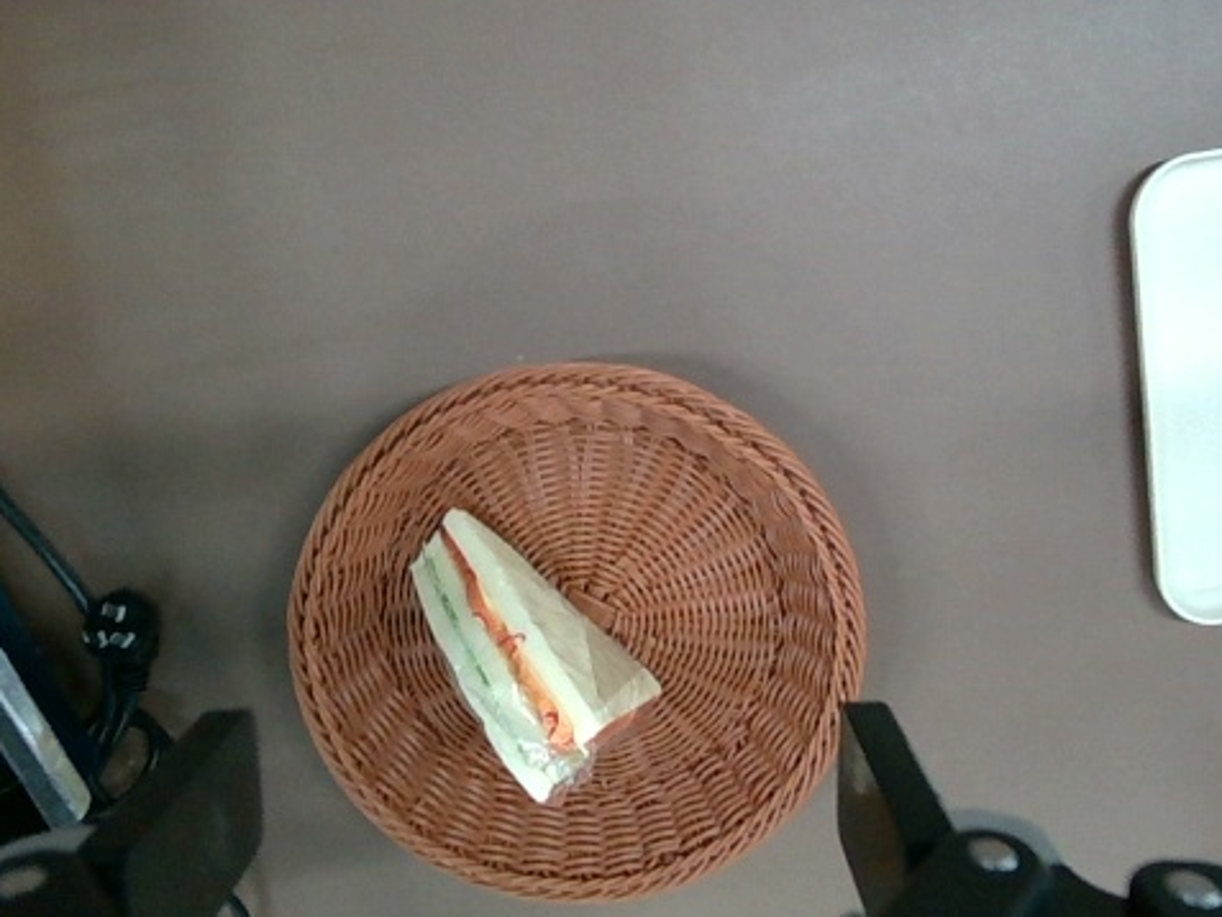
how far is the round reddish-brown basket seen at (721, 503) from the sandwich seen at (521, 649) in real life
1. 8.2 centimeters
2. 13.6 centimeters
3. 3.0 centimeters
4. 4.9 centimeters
2

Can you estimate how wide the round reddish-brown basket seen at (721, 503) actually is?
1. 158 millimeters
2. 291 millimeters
2

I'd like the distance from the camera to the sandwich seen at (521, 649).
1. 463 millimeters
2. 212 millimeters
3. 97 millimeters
1

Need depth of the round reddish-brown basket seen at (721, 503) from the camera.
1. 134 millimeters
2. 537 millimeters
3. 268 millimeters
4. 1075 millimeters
2

